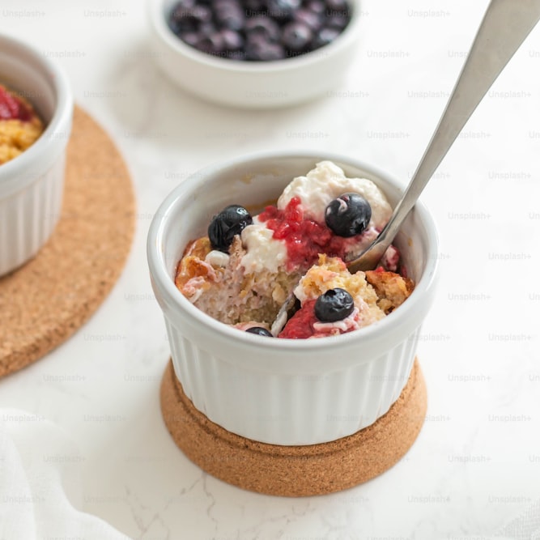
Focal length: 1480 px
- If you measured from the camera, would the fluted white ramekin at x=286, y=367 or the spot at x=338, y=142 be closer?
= fluted white ramekin at x=286, y=367
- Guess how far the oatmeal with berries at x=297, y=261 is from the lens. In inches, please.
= 17.8
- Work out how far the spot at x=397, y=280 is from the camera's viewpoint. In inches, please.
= 17.5
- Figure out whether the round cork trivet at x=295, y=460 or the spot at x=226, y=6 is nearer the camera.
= round cork trivet at x=295, y=460
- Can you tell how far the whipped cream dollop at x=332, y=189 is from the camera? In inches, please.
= 18.0
